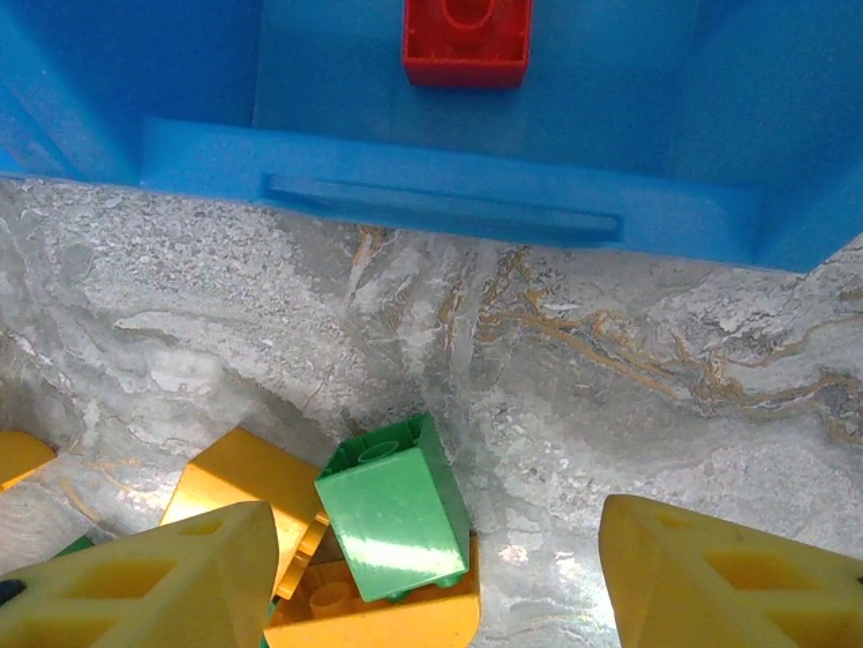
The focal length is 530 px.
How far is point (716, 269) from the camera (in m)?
0.16
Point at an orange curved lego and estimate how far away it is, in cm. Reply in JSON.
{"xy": [24, 452], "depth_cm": 17.5}
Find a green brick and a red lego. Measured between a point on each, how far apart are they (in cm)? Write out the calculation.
Green brick: pixel (387, 489), depth ≈ 14.2 cm
Red lego: pixel (463, 43), depth ≈ 13.5 cm
Difference in the image plane ≈ 11.8 cm
Depth difference = 14.2 - 13.5 = 0.7 cm
Distance = √(difference in the image plane² + depth difference²) = √(11.8² + 0.7²) = 11.8 cm
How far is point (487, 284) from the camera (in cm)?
16.5
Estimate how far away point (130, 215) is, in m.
0.17
